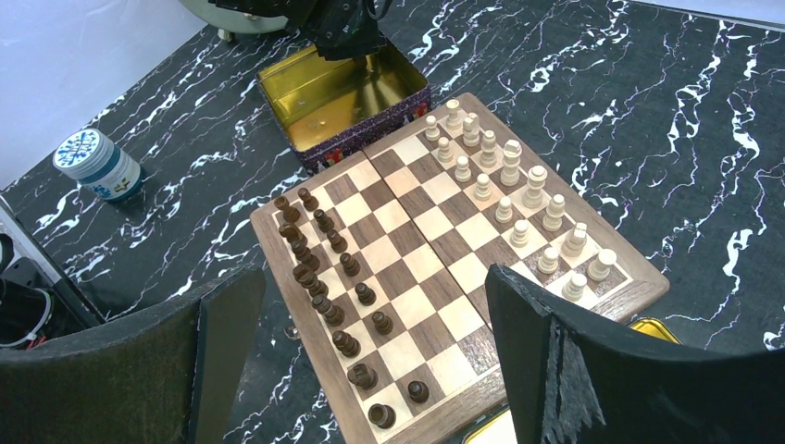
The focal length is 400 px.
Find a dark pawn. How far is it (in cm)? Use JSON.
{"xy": [347, 344], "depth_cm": 31.6}
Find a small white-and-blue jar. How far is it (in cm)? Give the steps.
Position in the image: (91, 159)
Edges: (84, 186), (115, 145)
Size in pixels = sqrt((115 - 84)^2 + (186 - 145)^2) = 51 px
Real size: about 6.3 cm
Depth = focal length * real size / size in pixels = 400 * 6.3 / 51 = 49.4 cm
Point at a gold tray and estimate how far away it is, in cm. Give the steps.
Position in the image: (325, 94)
Edges: (275, 115), (398, 51)
Size in pixels = sqrt((398 - 275)^2 + (115 - 51)^2) = 139 px
Real size: about 17.6 cm
Depth = focal length * real size / size in pixels = 400 * 17.6 / 139 = 50.6 cm
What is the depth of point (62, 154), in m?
0.48
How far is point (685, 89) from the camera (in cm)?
43.9
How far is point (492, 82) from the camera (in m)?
0.50
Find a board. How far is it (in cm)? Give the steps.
Position in the image: (437, 349)
Edges: (305, 349), (446, 269)
Size in pixels = sqrt((446 - 305)^2 + (349 - 269)^2) = 162 px
Real size: about 14.2 cm
Depth = focal length * real size / size in pixels = 400 * 14.2 / 162 = 35.1 cm
